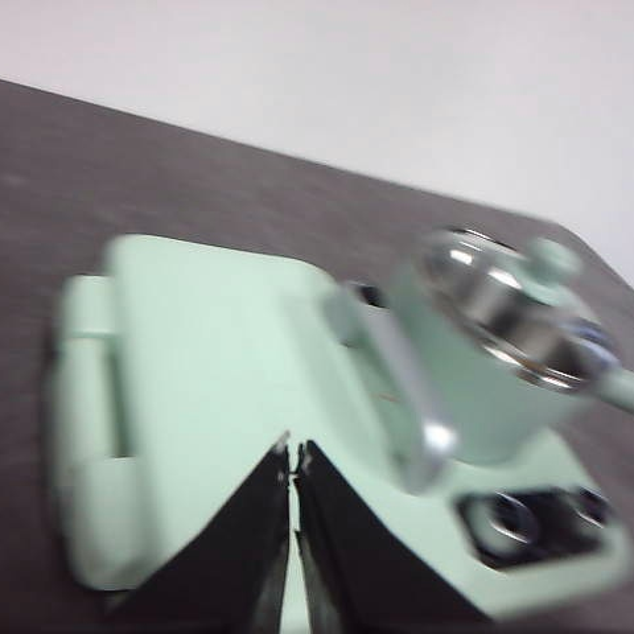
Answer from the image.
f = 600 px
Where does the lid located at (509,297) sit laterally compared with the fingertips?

13.8 centimeters right

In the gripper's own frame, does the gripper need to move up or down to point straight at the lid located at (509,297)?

down

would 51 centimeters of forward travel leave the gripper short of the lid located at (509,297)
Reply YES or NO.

NO

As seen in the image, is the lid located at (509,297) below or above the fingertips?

above

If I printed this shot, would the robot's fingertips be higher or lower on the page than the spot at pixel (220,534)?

higher

